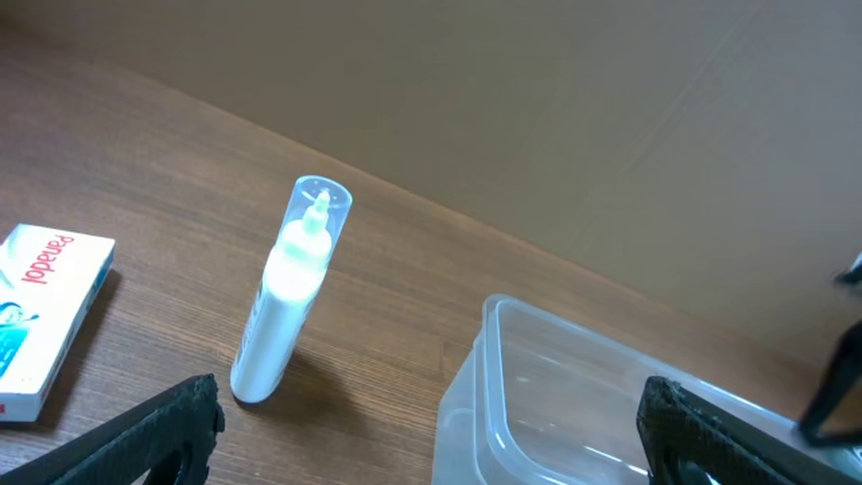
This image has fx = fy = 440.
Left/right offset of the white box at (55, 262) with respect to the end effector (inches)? left: 8.5 in
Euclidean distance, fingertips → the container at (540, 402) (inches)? 9.8 in
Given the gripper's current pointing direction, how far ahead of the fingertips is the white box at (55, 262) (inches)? 5.8 in
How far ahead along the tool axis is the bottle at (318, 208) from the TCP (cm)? 13.6 cm
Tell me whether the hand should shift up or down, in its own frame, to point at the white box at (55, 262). down
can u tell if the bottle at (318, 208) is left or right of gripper left
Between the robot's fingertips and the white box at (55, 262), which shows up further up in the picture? the white box at (55, 262)
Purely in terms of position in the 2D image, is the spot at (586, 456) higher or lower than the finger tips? lower
